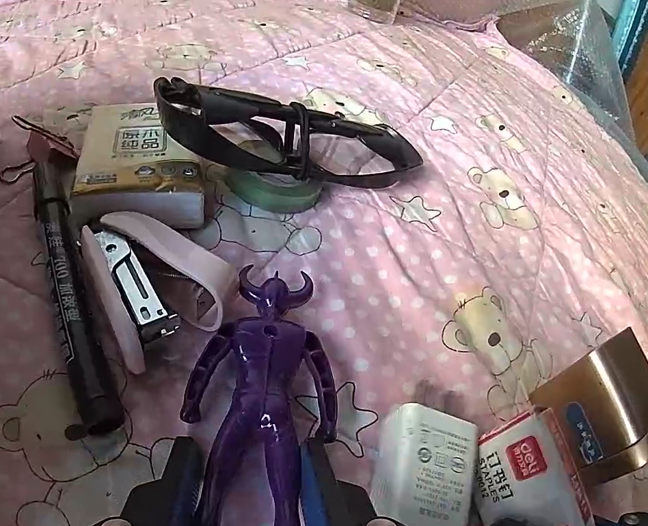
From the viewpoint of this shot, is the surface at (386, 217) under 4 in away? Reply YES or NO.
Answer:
NO.
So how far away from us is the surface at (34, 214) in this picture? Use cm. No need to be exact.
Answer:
About 15 cm.
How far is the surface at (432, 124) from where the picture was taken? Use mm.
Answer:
The depth is 310 mm.
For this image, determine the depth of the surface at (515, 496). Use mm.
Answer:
I'd say 114 mm.
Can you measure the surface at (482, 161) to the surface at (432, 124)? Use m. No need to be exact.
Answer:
approx 0.05 m
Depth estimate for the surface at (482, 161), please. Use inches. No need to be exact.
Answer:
I'd say 12 in.
